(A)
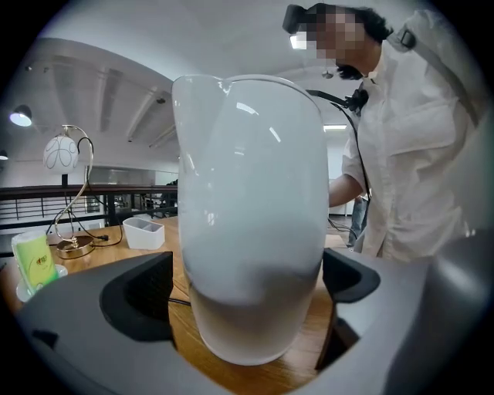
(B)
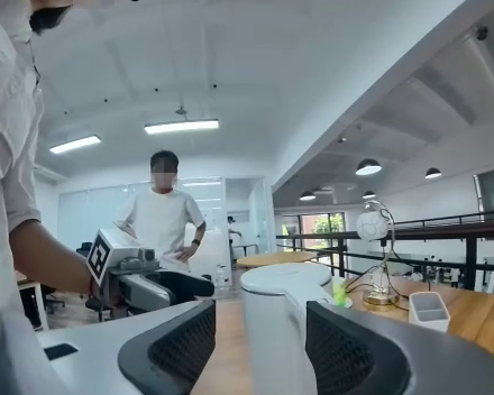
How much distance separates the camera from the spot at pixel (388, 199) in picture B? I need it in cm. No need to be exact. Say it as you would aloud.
five hundred forty-one centimetres
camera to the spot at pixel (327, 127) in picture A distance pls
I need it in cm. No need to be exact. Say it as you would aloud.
two hundred sixty-five centimetres
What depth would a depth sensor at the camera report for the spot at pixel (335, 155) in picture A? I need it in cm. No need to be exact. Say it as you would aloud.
three hundred sixty-eight centimetres
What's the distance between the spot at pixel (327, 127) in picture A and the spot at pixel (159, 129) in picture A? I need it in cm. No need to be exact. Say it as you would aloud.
five hundred ninety-five centimetres
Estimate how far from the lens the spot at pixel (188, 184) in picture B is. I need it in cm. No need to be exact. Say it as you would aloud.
three hundred sixty centimetres
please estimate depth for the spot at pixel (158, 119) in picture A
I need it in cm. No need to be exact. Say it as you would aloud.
three hundred four centimetres
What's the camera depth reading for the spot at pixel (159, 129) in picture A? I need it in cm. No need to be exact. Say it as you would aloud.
three hundred sixty centimetres
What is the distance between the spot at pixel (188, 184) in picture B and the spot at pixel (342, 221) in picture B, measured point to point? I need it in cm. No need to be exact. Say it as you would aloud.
six hundred eleven centimetres
